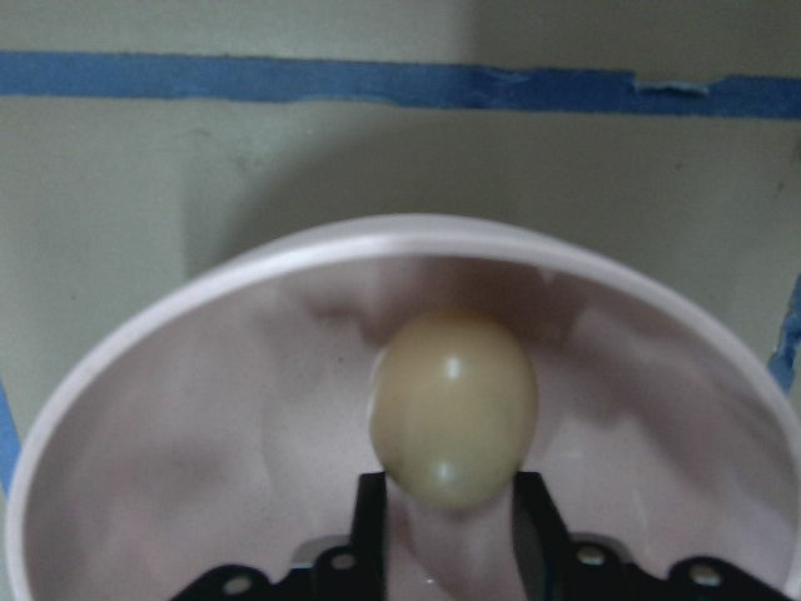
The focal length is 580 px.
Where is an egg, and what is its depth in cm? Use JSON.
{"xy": [454, 403], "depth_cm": 13.7}
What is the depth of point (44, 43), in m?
0.132
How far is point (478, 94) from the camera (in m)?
0.140
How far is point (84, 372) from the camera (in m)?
0.087
